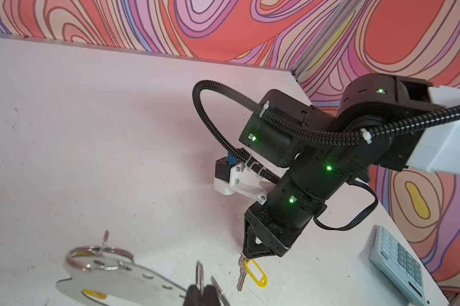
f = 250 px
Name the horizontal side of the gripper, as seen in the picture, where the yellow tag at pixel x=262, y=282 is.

right

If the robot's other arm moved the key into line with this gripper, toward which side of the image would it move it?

left

